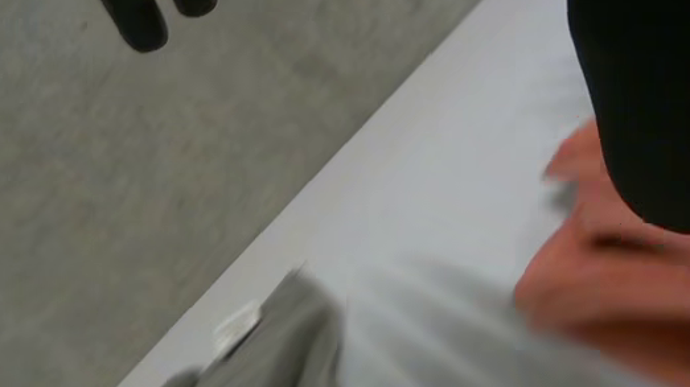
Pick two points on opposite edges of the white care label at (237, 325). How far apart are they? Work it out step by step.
Actual size: about 4.9 cm
Edges: (215, 348), (258, 305)
Apparent size = sqrt((258 - 215)^2 + (348 - 305)^2) = 61 px
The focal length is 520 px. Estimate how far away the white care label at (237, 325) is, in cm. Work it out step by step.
Depth = focal length * actual size / apparent size = 520 * 4.9 / 61 = 41.8 cm
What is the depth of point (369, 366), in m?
0.302
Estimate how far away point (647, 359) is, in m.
0.193
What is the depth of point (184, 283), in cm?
63.9
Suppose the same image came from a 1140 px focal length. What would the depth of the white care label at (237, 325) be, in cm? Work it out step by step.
Depth = focal length * actual size / apparent size = 1140 * 4.9 / 61 = 91.6 cm
